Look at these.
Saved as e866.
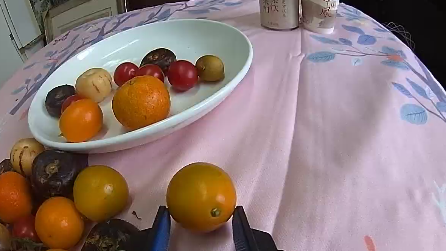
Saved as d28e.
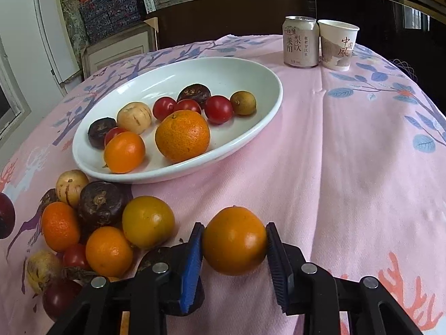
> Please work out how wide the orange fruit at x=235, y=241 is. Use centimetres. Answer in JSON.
{"value_cm": 3.3}
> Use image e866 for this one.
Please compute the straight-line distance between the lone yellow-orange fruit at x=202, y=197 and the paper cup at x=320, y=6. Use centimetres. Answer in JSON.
{"value_cm": 32.5}
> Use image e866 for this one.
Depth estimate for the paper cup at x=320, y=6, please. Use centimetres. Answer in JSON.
{"value_cm": 25.5}
